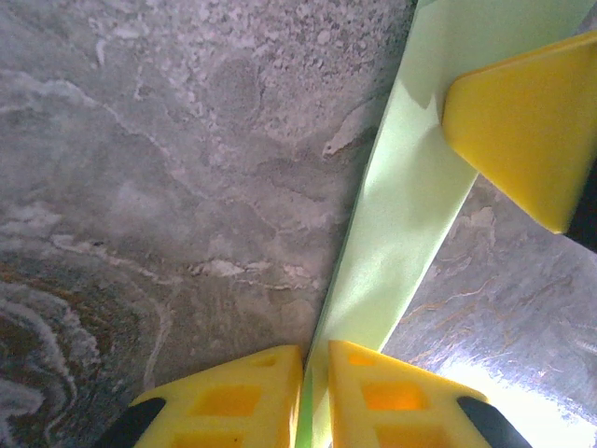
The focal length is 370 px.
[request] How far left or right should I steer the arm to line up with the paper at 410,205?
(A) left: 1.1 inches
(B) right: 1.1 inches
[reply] (B) right: 1.1 inches
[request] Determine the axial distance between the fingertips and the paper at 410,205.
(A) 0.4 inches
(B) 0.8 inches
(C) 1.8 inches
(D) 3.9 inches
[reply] (B) 0.8 inches
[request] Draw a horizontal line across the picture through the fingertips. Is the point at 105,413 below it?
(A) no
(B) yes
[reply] (B) yes
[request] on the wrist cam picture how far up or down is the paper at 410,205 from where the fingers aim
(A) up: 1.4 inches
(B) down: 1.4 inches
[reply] (A) up: 1.4 inches
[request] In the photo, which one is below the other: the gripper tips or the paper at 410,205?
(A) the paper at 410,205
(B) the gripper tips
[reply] (B) the gripper tips
